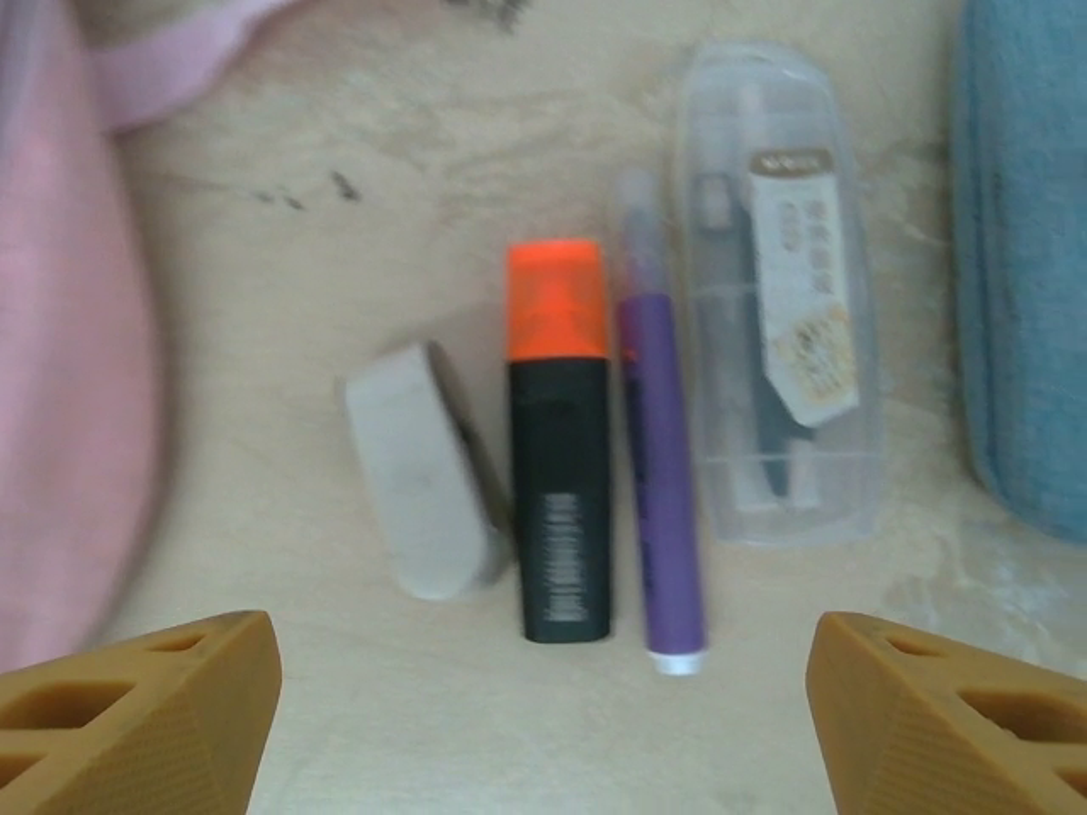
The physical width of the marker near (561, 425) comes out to 2.6 cm.
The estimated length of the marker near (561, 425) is 10.7 cm.
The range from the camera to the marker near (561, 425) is 17.3 cm.
